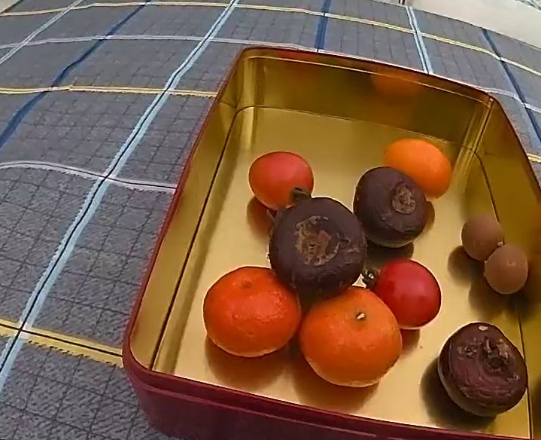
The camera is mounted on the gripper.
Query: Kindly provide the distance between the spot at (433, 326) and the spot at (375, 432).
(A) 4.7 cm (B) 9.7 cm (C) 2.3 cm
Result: (B) 9.7 cm
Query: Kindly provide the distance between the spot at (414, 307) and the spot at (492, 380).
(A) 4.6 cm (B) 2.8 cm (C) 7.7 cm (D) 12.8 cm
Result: (A) 4.6 cm
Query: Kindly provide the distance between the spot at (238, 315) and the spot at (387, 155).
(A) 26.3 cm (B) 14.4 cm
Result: (B) 14.4 cm
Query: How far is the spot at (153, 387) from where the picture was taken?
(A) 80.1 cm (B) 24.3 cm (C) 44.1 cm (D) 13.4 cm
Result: (D) 13.4 cm
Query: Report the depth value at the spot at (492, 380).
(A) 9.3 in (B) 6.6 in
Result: (B) 6.6 in
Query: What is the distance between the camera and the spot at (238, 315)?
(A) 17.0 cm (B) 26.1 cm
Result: (A) 17.0 cm
